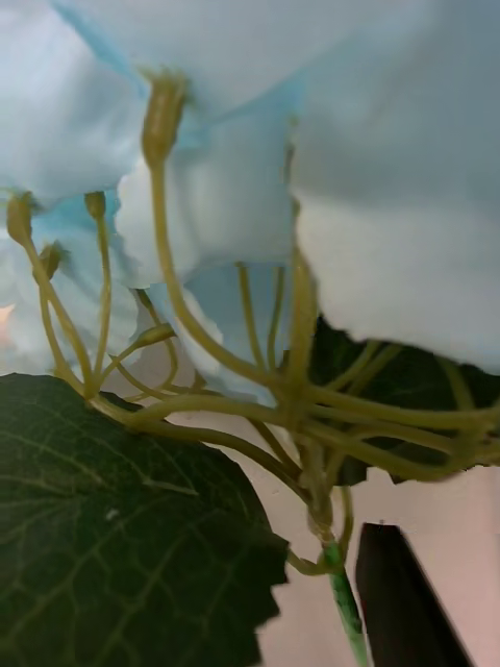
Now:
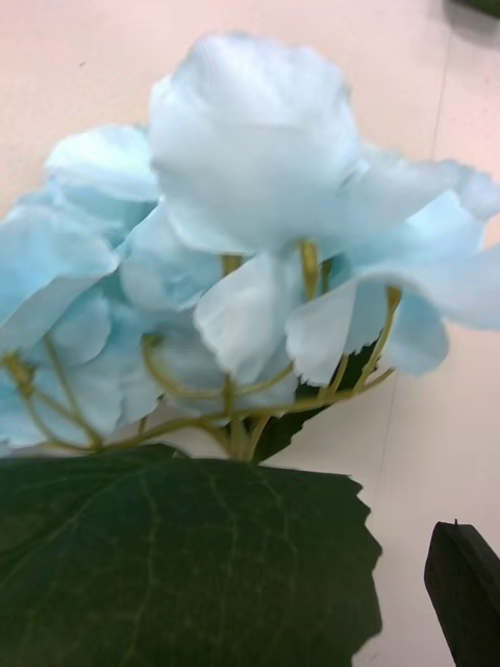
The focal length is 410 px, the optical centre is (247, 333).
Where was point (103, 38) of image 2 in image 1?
out of view
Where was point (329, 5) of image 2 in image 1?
out of view
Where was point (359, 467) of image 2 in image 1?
out of view
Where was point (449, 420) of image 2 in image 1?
out of view
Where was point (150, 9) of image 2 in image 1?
out of view
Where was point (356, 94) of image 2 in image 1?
out of view
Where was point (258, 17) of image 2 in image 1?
out of view
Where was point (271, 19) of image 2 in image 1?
out of view
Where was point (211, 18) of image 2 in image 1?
out of view
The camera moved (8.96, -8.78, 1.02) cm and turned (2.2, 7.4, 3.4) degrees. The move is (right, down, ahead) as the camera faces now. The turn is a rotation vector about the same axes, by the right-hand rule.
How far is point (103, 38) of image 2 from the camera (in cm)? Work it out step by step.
In image 1: out of view, so can't triangulate
Estimated depth ≈ 14.7 cm
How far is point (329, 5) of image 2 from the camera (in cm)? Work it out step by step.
In image 1: out of view, so can't triangulate
Estimated depth ≈ 17.3 cm
